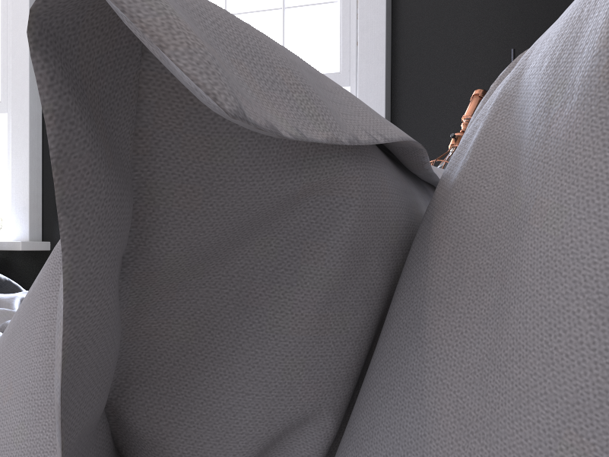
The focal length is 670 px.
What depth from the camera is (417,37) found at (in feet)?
14.0

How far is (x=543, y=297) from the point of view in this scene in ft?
0.81

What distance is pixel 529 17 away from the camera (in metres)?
4.01

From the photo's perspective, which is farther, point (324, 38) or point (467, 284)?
point (324, 38)

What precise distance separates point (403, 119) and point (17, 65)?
3018mm

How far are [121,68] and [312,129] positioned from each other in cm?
7

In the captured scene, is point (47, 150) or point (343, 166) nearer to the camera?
point (343, 166)

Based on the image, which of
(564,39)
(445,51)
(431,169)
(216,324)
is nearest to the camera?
(564,39)

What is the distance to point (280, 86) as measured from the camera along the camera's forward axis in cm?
24

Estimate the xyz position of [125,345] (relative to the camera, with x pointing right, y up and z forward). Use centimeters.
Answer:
(-9, -6, 32)

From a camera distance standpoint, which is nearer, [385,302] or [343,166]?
[343,166]

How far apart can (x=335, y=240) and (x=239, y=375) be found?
80 millimetres

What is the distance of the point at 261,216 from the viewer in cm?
31

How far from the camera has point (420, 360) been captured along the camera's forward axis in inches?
11.9

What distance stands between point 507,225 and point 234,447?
17cm

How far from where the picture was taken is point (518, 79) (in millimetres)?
333

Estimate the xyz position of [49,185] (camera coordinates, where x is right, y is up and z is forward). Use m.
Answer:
(-1.97, 0.33, 5.30)

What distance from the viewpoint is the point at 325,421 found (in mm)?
347

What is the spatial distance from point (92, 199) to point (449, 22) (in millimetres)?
4274

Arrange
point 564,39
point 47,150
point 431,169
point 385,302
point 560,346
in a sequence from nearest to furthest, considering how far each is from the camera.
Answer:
point 560,346
point 564,39
point 385,302
point 431,169
point 47,150

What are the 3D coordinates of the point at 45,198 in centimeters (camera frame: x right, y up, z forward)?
(-201, 23, 531)

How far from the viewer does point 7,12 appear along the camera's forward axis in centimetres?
534

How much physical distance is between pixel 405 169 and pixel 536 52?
194 millimetres
